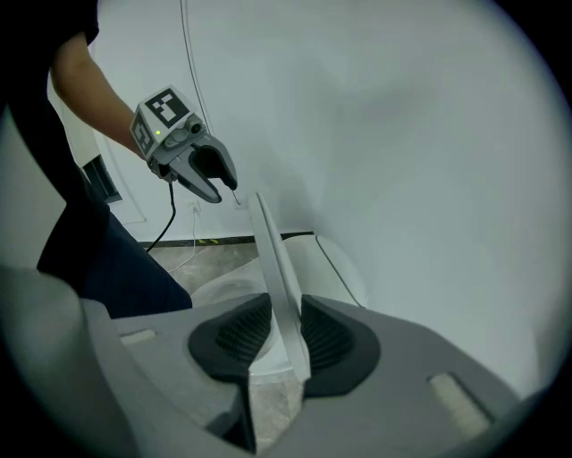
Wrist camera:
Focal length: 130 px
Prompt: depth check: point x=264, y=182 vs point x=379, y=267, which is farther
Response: point x=264, y=182

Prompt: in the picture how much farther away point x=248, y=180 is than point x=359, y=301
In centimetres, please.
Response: 52.2

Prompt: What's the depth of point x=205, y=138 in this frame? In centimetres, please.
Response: 19.3

